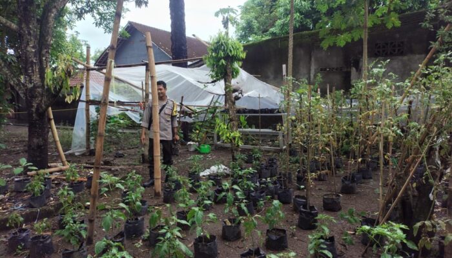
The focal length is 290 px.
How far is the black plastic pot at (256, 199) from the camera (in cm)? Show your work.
Endpoints: (251, 200), (265, 193)
Real size ≈ 22.8 cm
Size in the image = √((265 - 251)² + (200 - 193)²) = 16 px
Depth = focal length × real size / size in the image = 290 × 22.8 / 16 = 413.2 cm
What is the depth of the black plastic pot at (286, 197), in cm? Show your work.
Endpoints: (277, 196), (292, 196)
Real size ≈ 24.4 cm
Size in the image = 292 - 277 = 15 px
Depth = focal length × real size / size in the image = 290 × 24.4 / 15 = 471.7 cm
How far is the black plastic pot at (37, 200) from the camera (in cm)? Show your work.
Endpoints: (28, 200), (47, 200)
Real size ≈ 25.5 cm
Size in the image = 47 - 28 = 19 px
Depth = focal length × real size / size in the image = 290 × 25.5 / 19 = 389.2 cm
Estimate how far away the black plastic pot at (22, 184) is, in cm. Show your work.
Endpoints: (13, 181), (29, 181)
Real size ≈ 25.5 cm
Size in the image = 29 - 13 = 16 px
Depth = focal length × real size / size in the image = 290 × 25.5 / 16 = 462.2 cm
